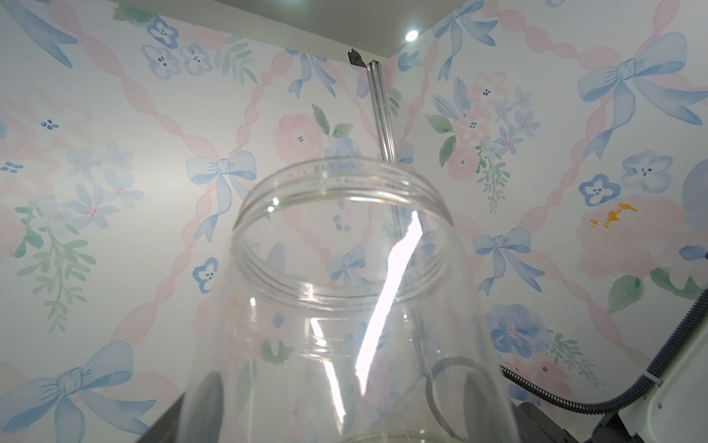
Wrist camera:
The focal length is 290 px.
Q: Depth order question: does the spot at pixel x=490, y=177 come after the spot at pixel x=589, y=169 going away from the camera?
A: Yes.
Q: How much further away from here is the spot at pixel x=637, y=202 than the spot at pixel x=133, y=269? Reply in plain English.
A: That's about 3.3 inches.
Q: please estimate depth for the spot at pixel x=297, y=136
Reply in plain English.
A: Somewhere near 28.4 inches.
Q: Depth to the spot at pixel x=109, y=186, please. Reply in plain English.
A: 18.1 inches from the camera.
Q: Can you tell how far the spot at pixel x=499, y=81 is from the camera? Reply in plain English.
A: I'd say 26.9 inches.
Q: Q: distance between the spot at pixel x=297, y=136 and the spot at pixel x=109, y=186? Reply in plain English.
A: Around 15.5 inches, point to point.
